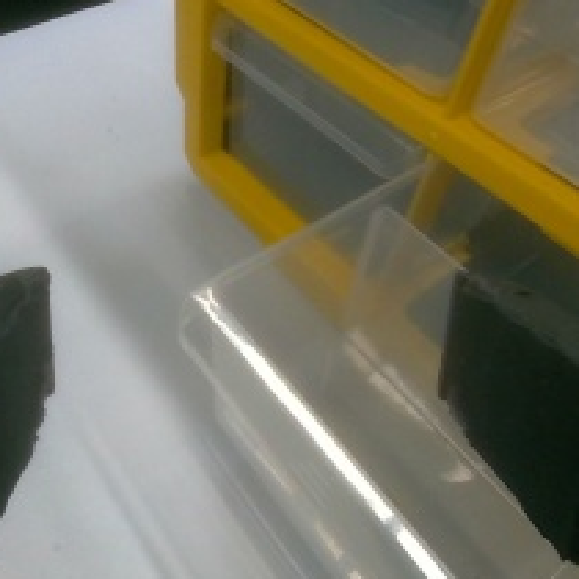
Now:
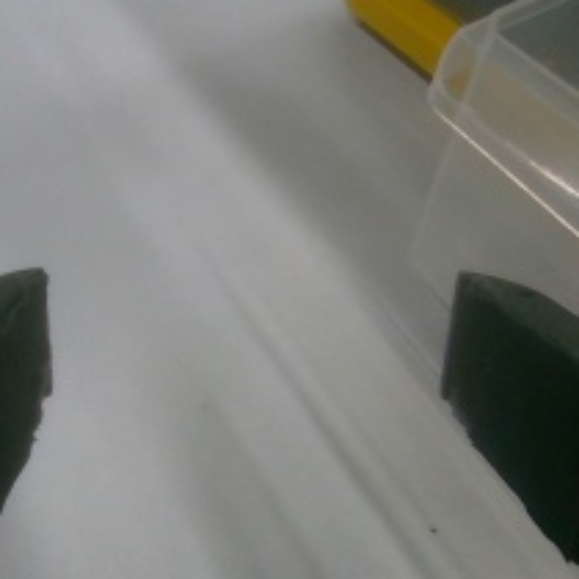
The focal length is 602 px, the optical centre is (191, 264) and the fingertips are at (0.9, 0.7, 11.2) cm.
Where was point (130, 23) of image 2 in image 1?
[12, 186]
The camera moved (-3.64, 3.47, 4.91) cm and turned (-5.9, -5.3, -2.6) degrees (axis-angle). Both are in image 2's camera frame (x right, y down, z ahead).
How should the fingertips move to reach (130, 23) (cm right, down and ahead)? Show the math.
Same point in image 1: (12, 186)
Lens distortion: small
Without the rotation = (12, 186) rotated by (5.9, 5.3, 2.6) degrees = (73, 118)
Parallax in y = 118 - 23 = 95 px
Pixels from centre = 118 - 264 = -146 px
Depth = (focal length * move down - pixels from centre * move ahead) / parallax = (602 * 3.47 - (-146) * 4.91) / 95 = (2088.94 - (-716.86)) / 95 = 2805.8 / 95 = 29.5 cm
Right of the camera = (x - centre x) * depth / focal length = (130 - 191) * 29.5 / 602 = -3.0 cm
Down from the camera = (y - centre y) * depth / focal length = (23 - 264) * 29.5 / 602 = -11.8 cm
From the fingertips = (right, down, depth) - fingertips = (-3.0, -11.8, 29.5) - (0.9, 0.7, 11.2) = (-3.9, -12.5, 18.3) cm
Between the fingers? no
